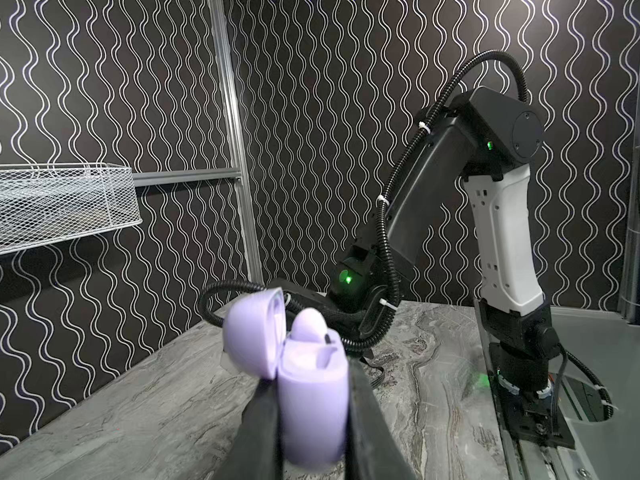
Depth check: is the surface at (259,225) in front of the surface at (481,418) from the camera's point of view? True or false?
False.
Who's farther from the camera here, the surface at (263,323) or the surface at (63,455)?
The surface at (63,455).
What distance separates the surface at (589,337) from the camera? Report lengths in cm.
55.1 centimetres.
Depth reading at the surface at (599,156)? Report lengths in cm.
55.5 centimetres.
what depth is the surface at (379,352) at
Report lengths in cm.
57.8 centimetres.
Length of the straight line joining the surface at (589,337) and the surface at (481,418)? Report lengths in cm.
33.3 centimetres.
What distance separates the surface at (379,352) from the surface at (263,323)? Report lengths in cm.
55.7 centimetres.
